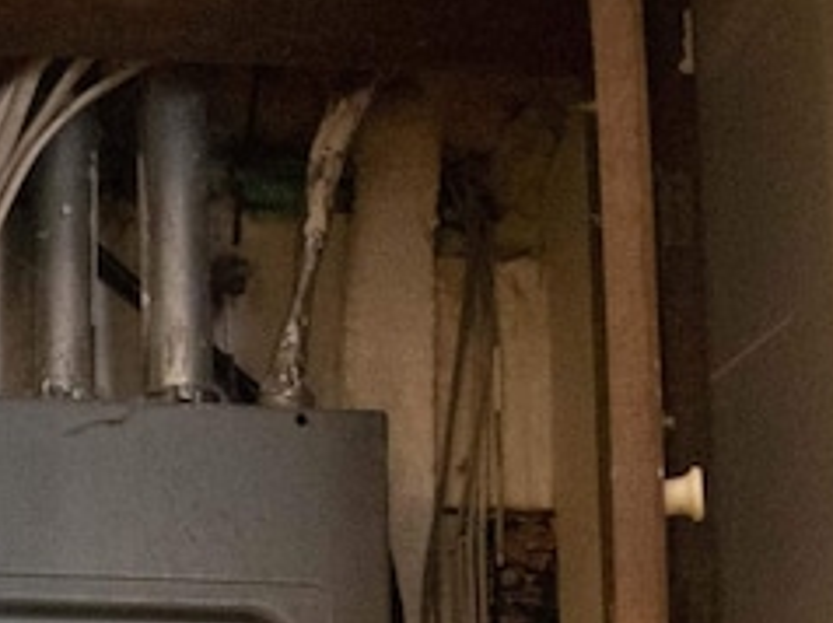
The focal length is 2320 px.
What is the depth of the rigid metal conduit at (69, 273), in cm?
168.8
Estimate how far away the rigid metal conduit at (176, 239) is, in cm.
167.8
